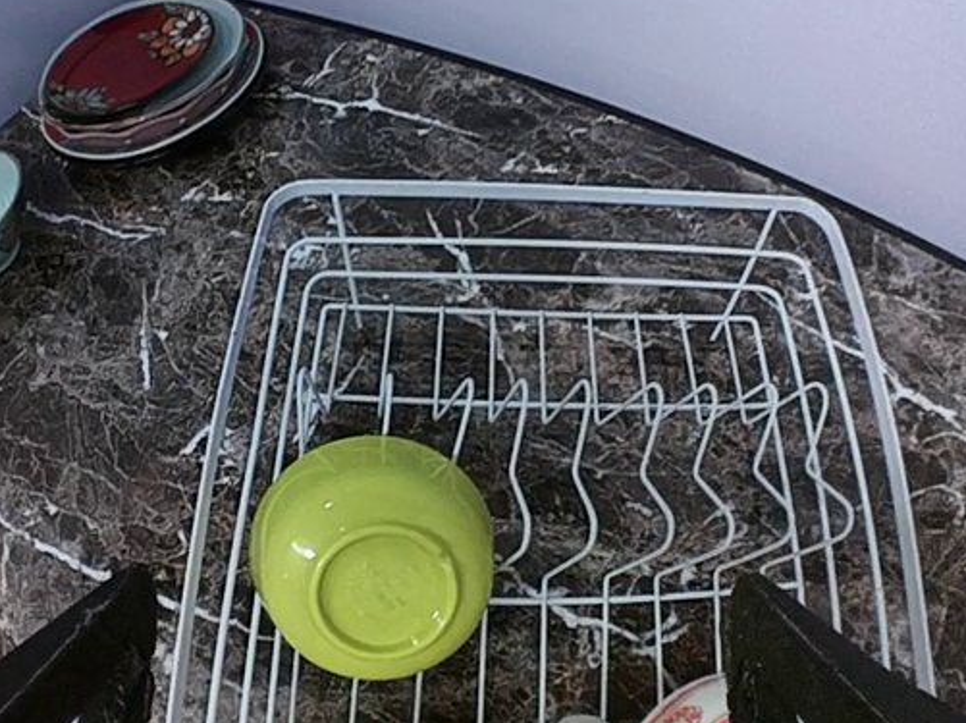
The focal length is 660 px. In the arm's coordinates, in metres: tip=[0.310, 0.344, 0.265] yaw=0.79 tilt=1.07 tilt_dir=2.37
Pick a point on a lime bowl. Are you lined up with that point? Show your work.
Lime bowl: at (373, 548)
Where the gripper would land if lowered straight down: (451, 675)
Error right in the picture ≈ -0.029 m
Error up in the picture ≈ 0.045 m
Picture right, in the arm's axes = (cos(yaw), sin(yaw)) = (cos(0.79), sin(0.79)) = (0.704, 0.710)
Picture up, in the arm's axes = (-sin(yaw), cos(yaw)) = (-0.710, 0.704)
Move = error right × picture right + error up × picture up = -0.029 × (0.704, 0.710) + 0.045 × (-0.710, 0.704) = (-0.052, 0.011) m
New position = tip + move = (0.310, 0.344) + (-0.052, 0.011) = (0.258, 0.355) m
Distance to move = √((-0.052)² + 0.011²) = 0.053 m
Lined up (within 0.02 m)? 0.053 ≥ 0.02, so no
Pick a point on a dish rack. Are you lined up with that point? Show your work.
Dish rack: at (643, 365)
Where the gripper would land if lowered straight down: (451, 675)
Error right in the picture ≈ 0.121 m
Error up in the picture ≈ 0.179 m
Picture right, in the arm's axes = (cos(yaw), sin(yaw)) = (cos(0.79), sin(0.79)) = (0.704, 0.710)
Picture up, in the arm's axes = (-sin(yaw), cos(yaw)) = (-0.710, 0.704)
Move = error right × picture right + error up × picture up = 0.121 × (0.704, 0.710) + 0.179 × (-0.710, 0.704) = (-0.042, 0.212) m
New position = tip + move = (0.310, 0.344) + (-0.042, 0.212) = (0.268, 0.556) m
Distance to move = √((-0.042)² + 0.212²) = 0.216 m
Lined up (within 0.02 m)? 0.216 ≥ 0.02, so no
